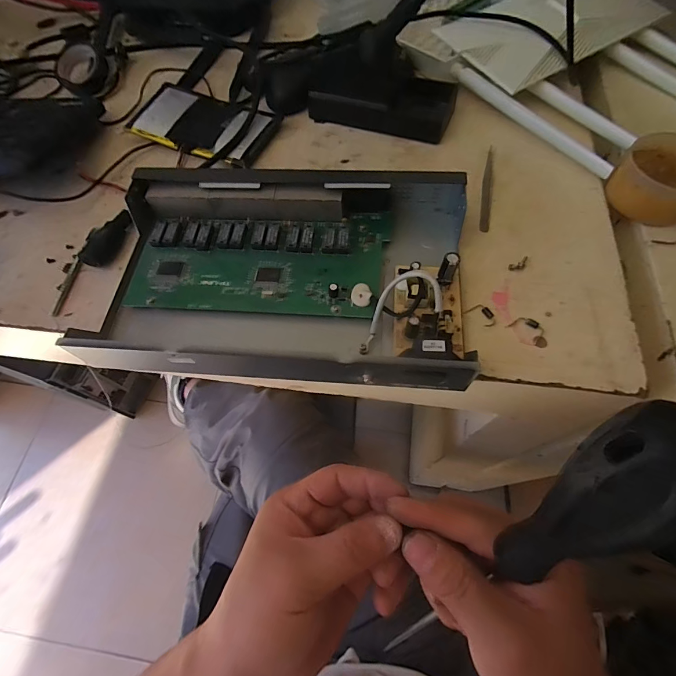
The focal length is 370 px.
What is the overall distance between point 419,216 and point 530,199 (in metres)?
0.10

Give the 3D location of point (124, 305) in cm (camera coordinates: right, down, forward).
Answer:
(-17.9, -2.7, 30.7)

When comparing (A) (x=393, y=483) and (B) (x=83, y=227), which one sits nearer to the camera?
(A) (x=393, y=483)

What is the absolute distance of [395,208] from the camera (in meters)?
0.34

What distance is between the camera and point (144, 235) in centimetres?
33.1

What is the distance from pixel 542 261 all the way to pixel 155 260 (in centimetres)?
33.4

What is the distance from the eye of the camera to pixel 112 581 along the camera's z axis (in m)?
0.89

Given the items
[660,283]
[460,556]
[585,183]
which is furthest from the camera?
[585,183]

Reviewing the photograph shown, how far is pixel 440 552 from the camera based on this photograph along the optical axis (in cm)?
17.6

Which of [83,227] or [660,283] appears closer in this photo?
[660,283]

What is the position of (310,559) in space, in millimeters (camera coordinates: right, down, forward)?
(-13, 107, 176)

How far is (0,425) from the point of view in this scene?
1.00 meters

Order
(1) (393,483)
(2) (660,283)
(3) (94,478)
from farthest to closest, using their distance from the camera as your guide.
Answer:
(3) (94,478), (2) (660,283), (1) (393,483)

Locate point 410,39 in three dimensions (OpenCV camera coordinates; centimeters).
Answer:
(8.9, -36.8, 45.1)

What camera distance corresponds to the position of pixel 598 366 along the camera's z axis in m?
0.27

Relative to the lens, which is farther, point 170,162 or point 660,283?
point 170,162

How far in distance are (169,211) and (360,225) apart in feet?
0.57

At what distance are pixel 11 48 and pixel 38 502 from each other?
38.10 inches

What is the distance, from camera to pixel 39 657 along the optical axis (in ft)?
2.66

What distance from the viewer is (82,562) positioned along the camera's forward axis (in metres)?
0.87

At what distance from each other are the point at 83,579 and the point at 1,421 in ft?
1.61

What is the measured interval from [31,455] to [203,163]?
1066 millimetres

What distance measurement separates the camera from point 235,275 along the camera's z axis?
12.25 inches
